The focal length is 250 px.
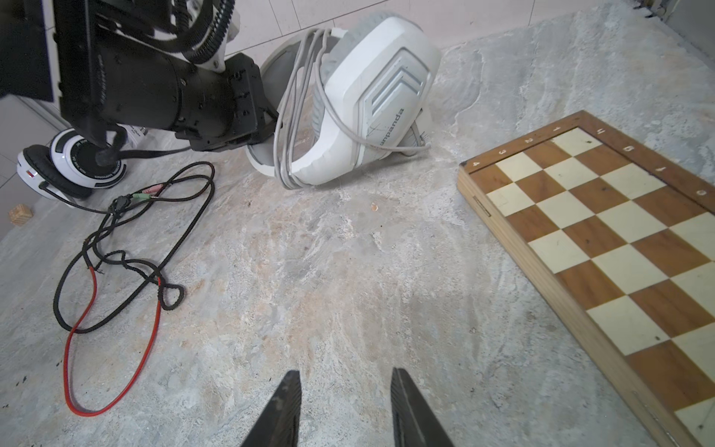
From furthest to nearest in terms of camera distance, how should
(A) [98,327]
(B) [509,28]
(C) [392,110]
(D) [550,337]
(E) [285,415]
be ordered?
(B) [509,28] > (A) [98,327] > (C) [392,110] > (D) [550,337] > (E) [285,415]

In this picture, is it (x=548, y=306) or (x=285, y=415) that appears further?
(x=548, y=306)

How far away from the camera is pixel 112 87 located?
0.545 ft

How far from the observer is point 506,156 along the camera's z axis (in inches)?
9.04

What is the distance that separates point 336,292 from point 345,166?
0.12 m

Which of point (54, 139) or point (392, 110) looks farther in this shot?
point (54, 139)

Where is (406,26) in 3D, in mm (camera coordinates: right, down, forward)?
(50, -160, 201)

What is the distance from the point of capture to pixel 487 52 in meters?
0.37

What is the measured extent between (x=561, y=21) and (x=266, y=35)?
18.48 inches

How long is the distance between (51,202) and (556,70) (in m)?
0.94

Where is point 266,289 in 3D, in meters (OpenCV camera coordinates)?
(-0.083, 0.049, 0.267)

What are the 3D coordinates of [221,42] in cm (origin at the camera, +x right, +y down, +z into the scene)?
(-9.8, -14.7, 19.9)

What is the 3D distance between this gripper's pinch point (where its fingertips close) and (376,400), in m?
0.11

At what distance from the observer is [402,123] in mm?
240

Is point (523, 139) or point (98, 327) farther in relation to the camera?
point (98, 327)

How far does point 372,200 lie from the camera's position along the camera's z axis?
288 mm

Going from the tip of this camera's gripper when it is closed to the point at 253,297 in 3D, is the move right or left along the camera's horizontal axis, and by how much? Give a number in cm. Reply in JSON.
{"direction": "left", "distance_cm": 9.6}

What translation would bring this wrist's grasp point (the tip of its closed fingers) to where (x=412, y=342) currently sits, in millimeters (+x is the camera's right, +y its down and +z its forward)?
(55, 26, 106)

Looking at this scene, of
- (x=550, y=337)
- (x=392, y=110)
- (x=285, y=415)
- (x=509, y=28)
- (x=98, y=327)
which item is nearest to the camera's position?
(x=285, y=415)

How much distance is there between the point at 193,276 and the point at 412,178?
283mm

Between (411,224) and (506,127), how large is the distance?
0.16 m

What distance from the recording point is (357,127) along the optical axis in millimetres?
224

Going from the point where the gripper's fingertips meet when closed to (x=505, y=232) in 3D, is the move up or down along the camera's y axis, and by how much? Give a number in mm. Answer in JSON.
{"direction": "up", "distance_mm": 56}

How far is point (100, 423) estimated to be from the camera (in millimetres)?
242

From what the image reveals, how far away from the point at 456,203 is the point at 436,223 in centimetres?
3.1

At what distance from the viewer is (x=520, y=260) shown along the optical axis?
201 millimetres

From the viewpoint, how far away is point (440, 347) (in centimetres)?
19.3
